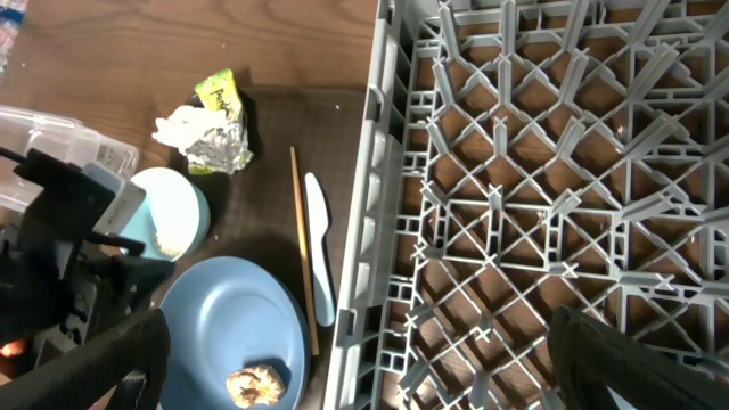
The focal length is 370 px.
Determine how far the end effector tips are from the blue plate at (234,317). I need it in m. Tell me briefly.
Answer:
The gap between the jaw tips and the blue plate at (234,317) is about 0.388 meters.
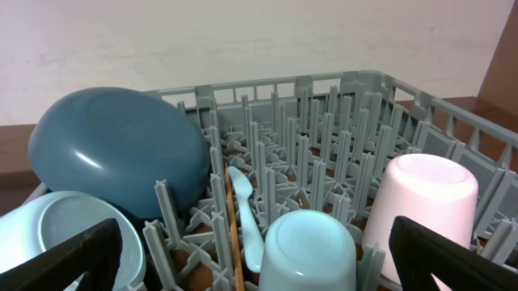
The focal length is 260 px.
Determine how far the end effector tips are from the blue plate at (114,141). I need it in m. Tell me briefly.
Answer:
The gap between the jaw tips and the blue plate at (114,141) is about 0.225 meters.
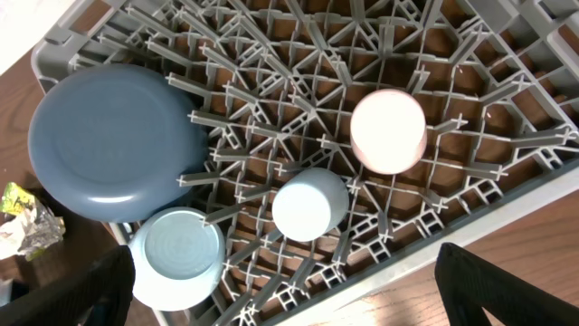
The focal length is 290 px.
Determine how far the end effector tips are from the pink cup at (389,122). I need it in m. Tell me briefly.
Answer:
The gap between the jaw tips and the pink cup at (389,122) is about 0.175 meters.
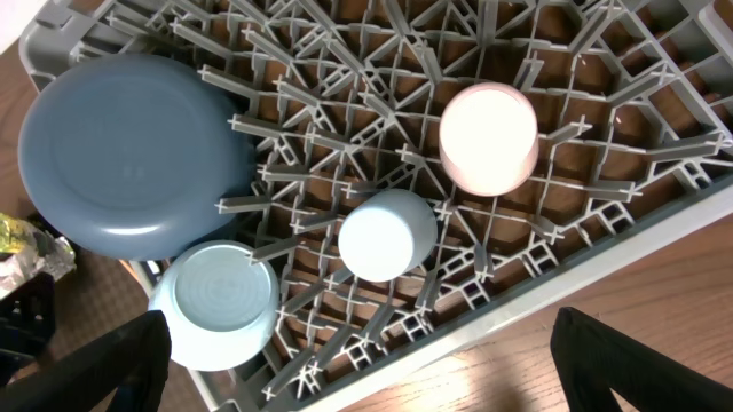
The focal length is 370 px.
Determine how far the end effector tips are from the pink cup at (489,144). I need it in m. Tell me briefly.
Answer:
The gap between the jaw tips and the pink cup at (489,144) is about 0.170 meters.
